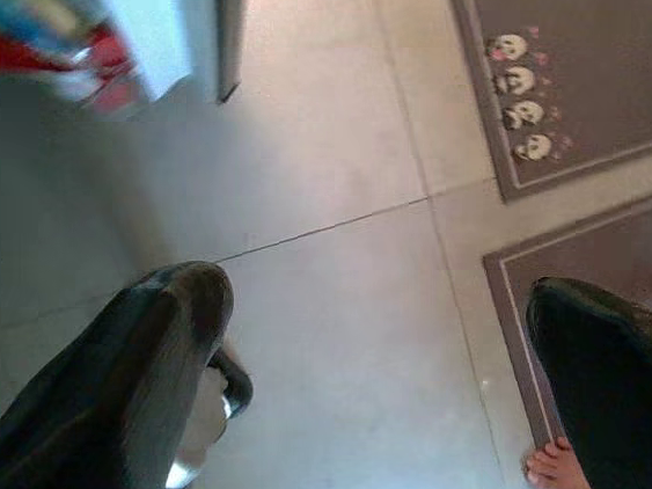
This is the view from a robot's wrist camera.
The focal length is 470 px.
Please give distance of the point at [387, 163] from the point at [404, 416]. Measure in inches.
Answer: 14.6
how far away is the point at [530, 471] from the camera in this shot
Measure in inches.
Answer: 29.1
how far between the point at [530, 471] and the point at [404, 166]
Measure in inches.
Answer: 20.6
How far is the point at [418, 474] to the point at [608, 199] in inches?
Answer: 21.0
